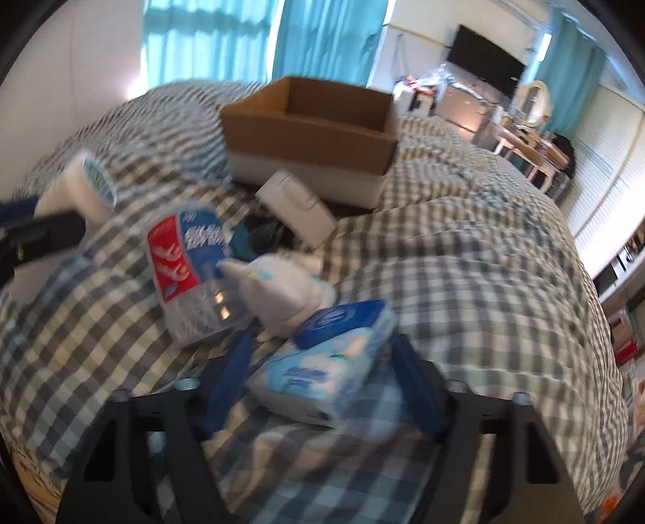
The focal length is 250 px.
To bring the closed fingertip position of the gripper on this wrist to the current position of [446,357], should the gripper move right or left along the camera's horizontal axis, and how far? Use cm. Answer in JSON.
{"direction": "right", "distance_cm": 6.2}

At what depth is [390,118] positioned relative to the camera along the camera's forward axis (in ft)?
0.957

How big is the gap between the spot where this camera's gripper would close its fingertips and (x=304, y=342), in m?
0.012

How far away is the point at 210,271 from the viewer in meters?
0.137

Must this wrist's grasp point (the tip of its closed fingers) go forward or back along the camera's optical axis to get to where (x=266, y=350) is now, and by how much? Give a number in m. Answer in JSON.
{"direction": "forward", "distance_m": 0.029}

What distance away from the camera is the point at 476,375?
0.090 m

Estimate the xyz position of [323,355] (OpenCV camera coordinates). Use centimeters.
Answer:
(0.1, 3.7, 10.4)

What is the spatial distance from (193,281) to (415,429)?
13.7 cm

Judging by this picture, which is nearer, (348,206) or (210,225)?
(210,225)

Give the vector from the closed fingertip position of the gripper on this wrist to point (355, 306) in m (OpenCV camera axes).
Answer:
(0.017, -0.017, 0.007)

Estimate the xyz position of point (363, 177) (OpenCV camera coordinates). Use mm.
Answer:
(42, -92, 233)

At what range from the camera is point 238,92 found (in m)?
0.513

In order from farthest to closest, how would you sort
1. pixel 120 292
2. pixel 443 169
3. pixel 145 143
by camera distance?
1. pixel 443 169
2. pixel 145 143
3. pixel 120 292

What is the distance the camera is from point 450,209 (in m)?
0.283

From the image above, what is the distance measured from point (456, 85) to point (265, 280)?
2157mm

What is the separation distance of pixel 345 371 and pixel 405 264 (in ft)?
0.443

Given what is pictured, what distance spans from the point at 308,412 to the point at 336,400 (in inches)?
0.53

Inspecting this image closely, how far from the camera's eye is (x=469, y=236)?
20.9 cm

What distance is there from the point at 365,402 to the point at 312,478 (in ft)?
0.135

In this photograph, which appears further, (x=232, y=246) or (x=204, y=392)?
(x=232, y=246)

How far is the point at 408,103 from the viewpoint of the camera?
58.02 inches

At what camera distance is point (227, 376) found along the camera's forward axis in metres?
0.079

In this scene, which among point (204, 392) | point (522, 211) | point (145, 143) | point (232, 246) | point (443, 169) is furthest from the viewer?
point (443, 169)

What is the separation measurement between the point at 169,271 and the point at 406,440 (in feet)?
0.501

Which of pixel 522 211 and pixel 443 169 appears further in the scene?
pixel 443 169

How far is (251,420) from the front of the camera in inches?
4.10

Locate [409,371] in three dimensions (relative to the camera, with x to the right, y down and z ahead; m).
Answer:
(0.034, 0.039, 0.086)
